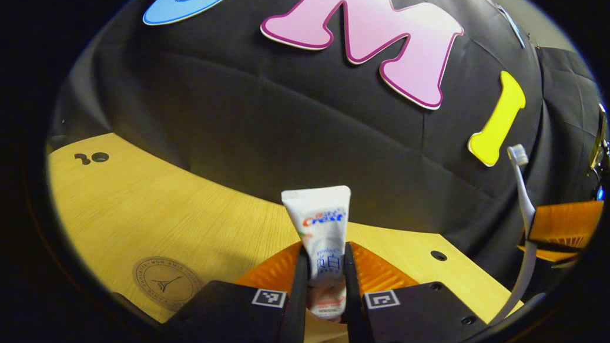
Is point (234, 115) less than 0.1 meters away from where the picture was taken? No.
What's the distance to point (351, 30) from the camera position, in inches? It's 8.5 inches away.
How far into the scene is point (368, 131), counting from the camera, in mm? 305 millimeters, roughly.
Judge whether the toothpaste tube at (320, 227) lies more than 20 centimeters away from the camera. No.
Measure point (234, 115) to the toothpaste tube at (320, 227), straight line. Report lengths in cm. That's roughly 27.6 centimeters.
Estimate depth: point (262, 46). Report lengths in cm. 23.0 centimeters, roughly.
